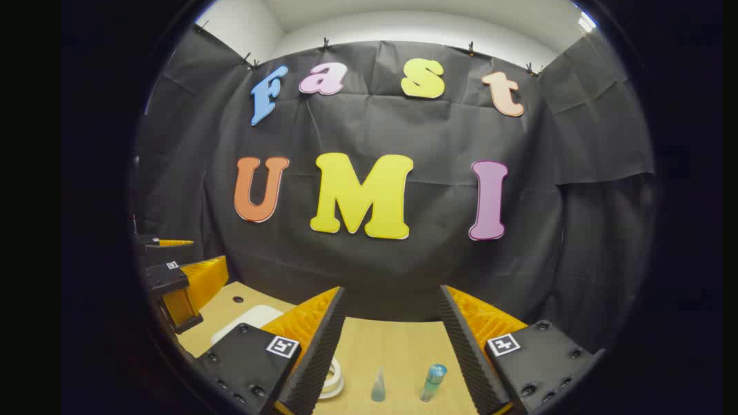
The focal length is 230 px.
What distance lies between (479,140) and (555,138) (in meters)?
0.501

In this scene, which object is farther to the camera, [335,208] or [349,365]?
[335,208]

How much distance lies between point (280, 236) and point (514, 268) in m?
0.981

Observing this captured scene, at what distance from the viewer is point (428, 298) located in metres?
0.776

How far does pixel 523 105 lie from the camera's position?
0.764 meters

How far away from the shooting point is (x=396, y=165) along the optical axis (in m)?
0.794

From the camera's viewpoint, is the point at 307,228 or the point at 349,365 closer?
the point at 349,365

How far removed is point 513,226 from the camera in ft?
2.505

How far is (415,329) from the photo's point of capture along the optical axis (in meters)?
0.736

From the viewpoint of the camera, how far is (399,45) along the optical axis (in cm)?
82.7

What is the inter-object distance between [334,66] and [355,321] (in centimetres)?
129.5

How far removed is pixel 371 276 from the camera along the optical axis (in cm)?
79.7

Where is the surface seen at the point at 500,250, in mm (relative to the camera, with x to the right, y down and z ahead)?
(508, 186, 759)

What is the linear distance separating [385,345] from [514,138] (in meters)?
1.018

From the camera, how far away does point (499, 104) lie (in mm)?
770

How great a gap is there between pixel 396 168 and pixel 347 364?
75.1 centimetres

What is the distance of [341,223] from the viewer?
823 millimetres

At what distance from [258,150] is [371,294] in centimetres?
84.9

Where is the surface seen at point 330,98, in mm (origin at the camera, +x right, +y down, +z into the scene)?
(-174, -527, 859)

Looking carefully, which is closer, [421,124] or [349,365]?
[349,365]

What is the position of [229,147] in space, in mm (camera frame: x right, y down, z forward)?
(-724, -357, 969)
